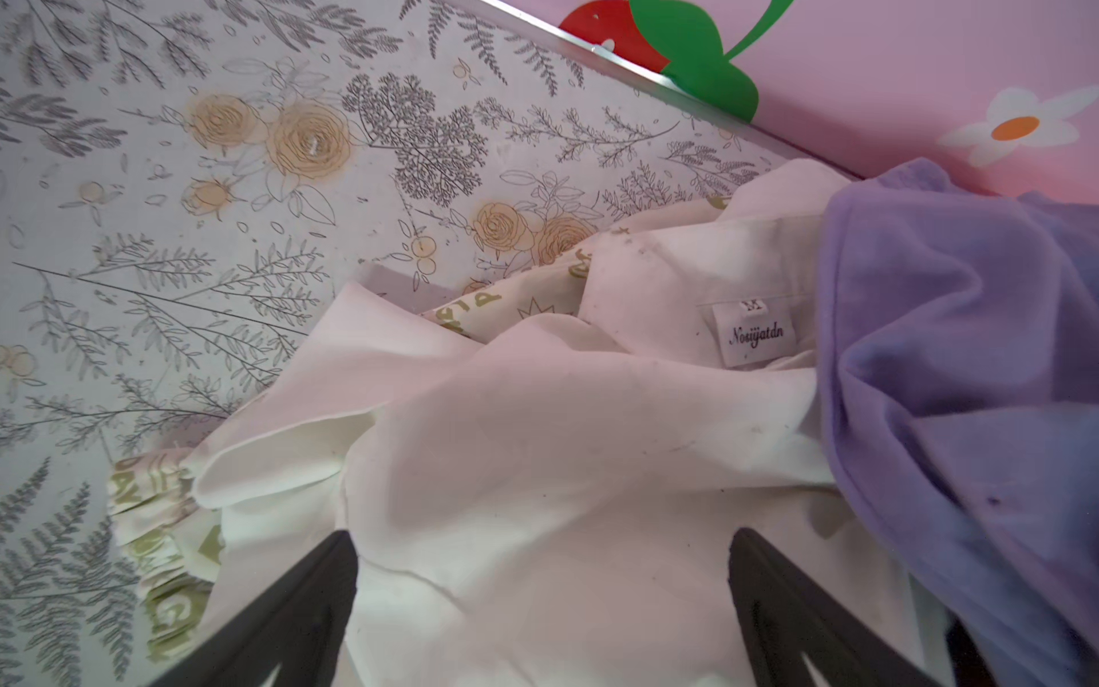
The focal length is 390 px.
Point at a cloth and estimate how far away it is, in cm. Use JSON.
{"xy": [959, 311], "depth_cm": 11.0}
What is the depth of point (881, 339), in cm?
11.4
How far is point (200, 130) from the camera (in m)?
0.194
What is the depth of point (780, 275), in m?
0.163
